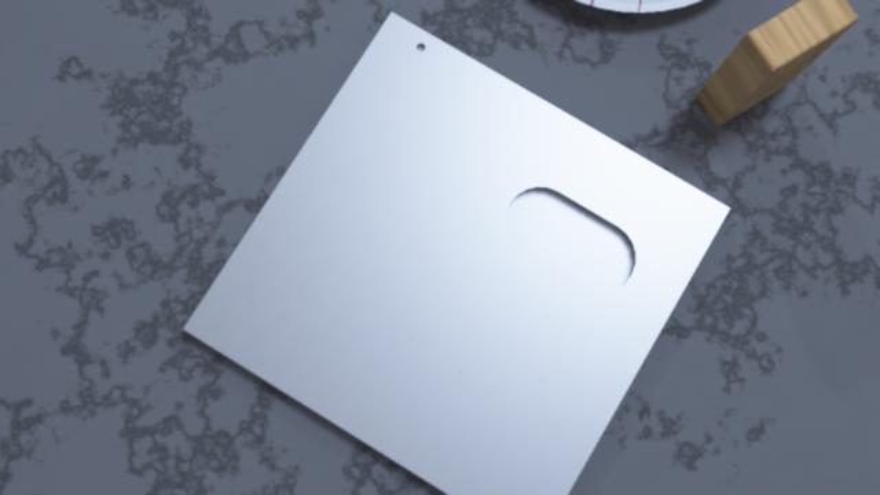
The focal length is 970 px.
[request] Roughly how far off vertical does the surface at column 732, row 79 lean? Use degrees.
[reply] 0°.
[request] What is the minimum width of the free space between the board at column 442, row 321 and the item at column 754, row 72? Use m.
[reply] 0.034 m.
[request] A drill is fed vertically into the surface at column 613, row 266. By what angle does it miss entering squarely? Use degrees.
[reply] 0°.
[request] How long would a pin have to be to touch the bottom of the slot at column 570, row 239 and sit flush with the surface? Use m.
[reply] 0.006 m.
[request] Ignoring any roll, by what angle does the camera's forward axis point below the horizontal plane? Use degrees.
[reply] 80°.
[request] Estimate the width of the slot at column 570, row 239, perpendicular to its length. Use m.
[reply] 0.033 m.
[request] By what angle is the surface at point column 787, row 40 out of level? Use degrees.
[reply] 0°.
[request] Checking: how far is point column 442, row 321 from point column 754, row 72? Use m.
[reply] 0.169 m.
